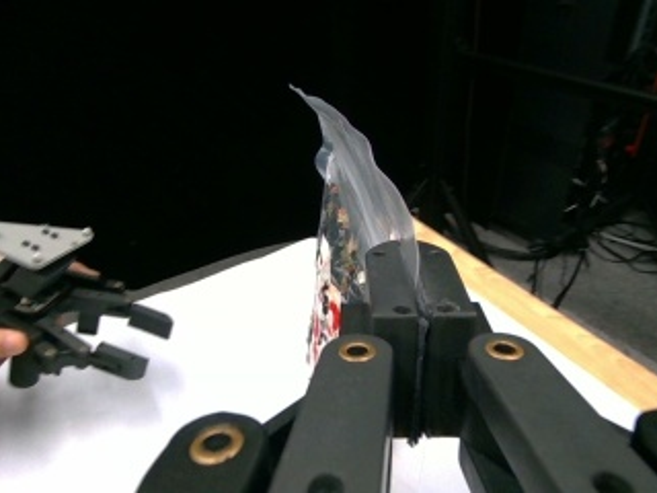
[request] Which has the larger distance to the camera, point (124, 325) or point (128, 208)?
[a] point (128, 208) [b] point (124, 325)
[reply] a
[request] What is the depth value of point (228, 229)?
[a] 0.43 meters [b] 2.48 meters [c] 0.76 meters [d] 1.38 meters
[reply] d
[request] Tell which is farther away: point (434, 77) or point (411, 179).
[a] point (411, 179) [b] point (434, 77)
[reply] a
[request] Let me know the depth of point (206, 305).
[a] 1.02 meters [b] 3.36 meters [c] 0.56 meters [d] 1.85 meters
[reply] c
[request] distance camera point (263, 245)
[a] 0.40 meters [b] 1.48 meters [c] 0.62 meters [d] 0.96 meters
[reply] b
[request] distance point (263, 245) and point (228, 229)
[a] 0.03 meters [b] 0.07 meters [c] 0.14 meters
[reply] c
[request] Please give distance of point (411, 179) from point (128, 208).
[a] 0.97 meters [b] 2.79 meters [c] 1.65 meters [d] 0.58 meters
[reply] a
